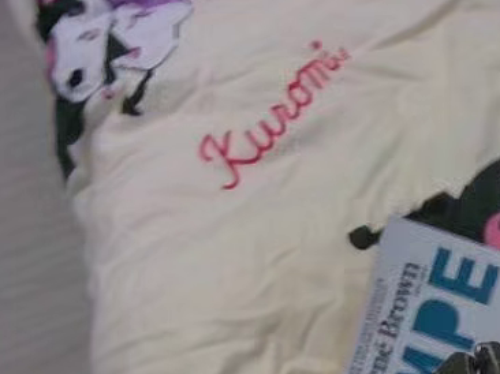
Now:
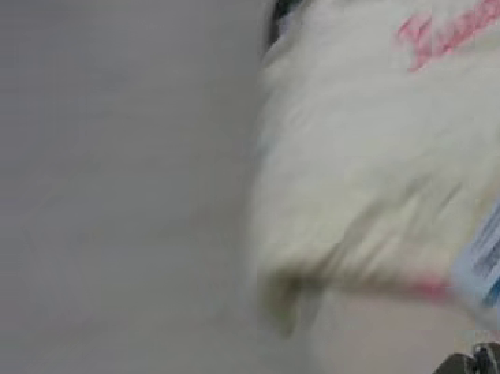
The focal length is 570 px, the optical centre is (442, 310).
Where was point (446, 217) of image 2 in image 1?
[311, 349]
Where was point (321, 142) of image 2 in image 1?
[149, 300]
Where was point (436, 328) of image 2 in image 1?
out of view
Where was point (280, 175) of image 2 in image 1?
[114, 347]
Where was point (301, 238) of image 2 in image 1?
out of view
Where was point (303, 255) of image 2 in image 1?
out of view
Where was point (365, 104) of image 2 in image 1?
[186, 242]
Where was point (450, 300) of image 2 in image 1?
out of view
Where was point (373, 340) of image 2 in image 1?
out of view
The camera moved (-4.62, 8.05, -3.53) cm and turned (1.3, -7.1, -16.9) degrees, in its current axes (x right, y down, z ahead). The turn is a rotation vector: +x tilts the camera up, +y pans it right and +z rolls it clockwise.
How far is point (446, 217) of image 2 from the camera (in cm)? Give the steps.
In image 1: (311, 349)
Lens distortion: small
Without the rotation = (311, 349) rotated by (-1.3, 7.1, 16.9) degrees = (375, 332)
Shift in y = 332 - 217 = 115 px
Pixels from centre = 332 - 310 = 22 px
Depth = (focal length * move down - pixels from centre * move ahead) / shift = (570 * 8.05 - 22 * (-3.53)) / 115 = (4588.5 - (-77.66)) / 115 = 4666.16 / 115 = 40.6 cm
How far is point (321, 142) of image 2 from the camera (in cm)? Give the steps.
In image 1: (149, 300)
Lens distortion: small
Without the rotation = (149, 300) rotated by (-1.3, 7.1, 16.9) degrees = (245, 243)
Shift in y = 243 - 142 = 101 px
Pixels from centre = 243 - 310 = -67 px
Depth = (focal length * move down - pixels from centre * move ahead) / shift = (570 * 8.05 - (-67) * (-3.53)) / 101 = (4588.5 - 236.51) / 101 = 4351.99 / 101 = 43.1 cm
